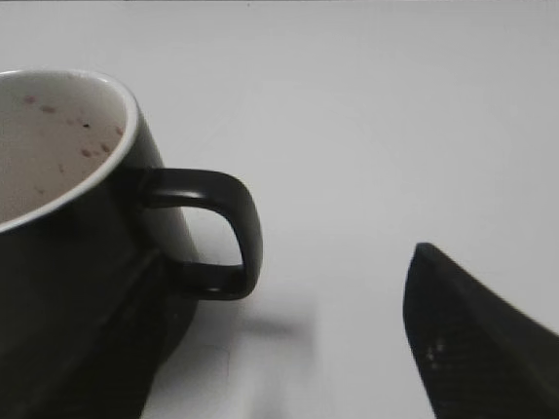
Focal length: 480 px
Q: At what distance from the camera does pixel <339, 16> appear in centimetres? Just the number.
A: 36.4
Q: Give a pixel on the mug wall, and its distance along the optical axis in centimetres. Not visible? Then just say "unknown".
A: <69, 264>, 12.4 cm
